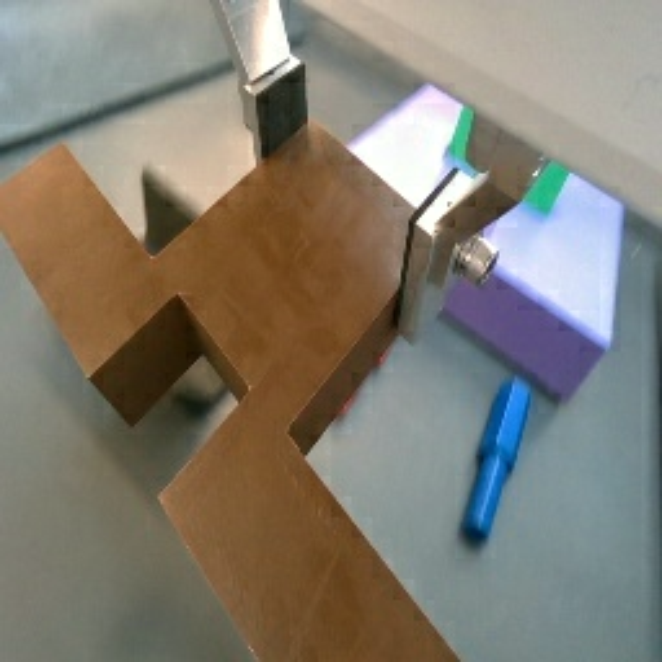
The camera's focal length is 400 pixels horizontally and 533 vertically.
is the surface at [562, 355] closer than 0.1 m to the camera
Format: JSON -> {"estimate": false}
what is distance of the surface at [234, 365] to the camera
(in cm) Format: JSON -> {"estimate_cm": 11.6}
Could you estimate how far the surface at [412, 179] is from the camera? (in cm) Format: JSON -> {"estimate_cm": 34.8}
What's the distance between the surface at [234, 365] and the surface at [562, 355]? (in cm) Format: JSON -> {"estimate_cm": 27.2}
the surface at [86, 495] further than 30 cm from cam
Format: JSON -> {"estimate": false}
